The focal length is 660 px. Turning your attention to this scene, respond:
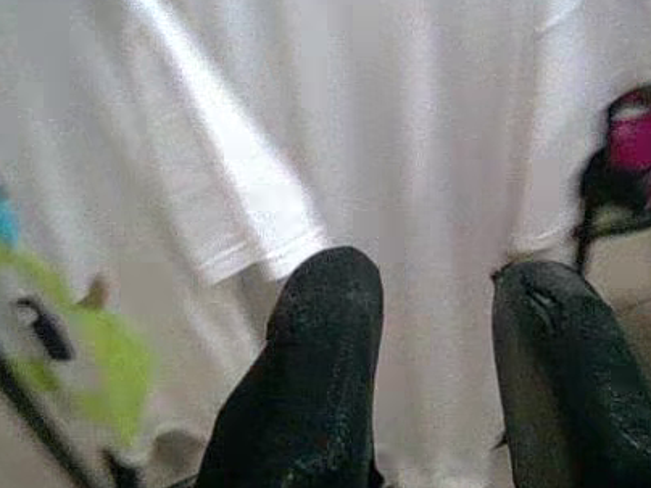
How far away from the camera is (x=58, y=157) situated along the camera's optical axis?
0.464 m

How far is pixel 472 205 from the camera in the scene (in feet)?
1.909

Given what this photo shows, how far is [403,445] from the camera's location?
2.815 feet

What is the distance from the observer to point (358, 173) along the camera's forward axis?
23.34 inches

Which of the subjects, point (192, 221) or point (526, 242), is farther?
point (526, 242)

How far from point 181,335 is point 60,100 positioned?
0.225m

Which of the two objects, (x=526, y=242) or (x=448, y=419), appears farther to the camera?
(x=448, y=419)

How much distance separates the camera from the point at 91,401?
2.274 ft

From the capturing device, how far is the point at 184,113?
14.84 inches

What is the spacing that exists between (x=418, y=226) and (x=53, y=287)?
0.320 metres

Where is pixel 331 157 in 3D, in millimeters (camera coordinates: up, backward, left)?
(78, -588, -6)

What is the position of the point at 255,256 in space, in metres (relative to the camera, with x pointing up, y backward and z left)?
(-0.008, -0.406, 0.042)

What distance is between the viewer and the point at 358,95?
545 millimetres

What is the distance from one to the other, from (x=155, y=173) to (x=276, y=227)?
0.087m

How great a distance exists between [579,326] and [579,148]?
0.496 meters

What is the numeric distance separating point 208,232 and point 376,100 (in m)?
0.206

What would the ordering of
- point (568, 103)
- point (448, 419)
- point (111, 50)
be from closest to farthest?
point (111, 50)
point (568, 103)
point (448, 419)

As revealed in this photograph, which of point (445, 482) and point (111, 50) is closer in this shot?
point (111, 50)

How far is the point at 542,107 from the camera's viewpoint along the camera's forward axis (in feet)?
1.675

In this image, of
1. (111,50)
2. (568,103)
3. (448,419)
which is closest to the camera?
(111,50)

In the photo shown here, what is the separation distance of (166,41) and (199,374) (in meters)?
0.339

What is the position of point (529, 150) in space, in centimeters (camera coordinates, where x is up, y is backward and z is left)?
(7.7, -53.0, -16.9)

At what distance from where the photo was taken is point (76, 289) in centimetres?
56.3
